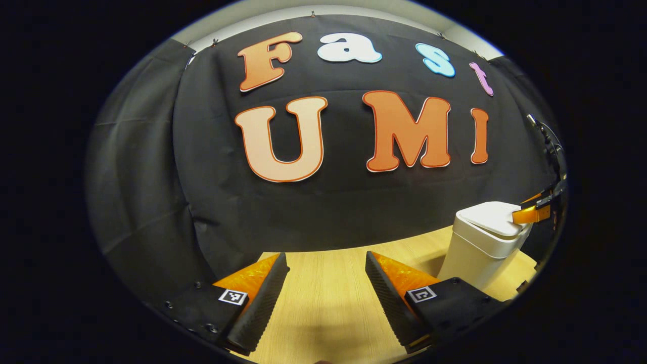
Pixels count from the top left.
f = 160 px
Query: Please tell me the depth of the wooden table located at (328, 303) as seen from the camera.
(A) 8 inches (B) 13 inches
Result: B
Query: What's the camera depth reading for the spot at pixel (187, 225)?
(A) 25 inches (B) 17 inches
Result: B
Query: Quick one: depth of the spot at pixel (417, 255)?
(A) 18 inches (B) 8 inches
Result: A
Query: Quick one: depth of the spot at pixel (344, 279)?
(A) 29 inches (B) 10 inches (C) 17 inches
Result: C
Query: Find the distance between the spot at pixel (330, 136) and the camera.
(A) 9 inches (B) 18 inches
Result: B
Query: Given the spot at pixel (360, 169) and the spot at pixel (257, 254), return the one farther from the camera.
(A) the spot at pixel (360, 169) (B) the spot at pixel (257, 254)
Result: B
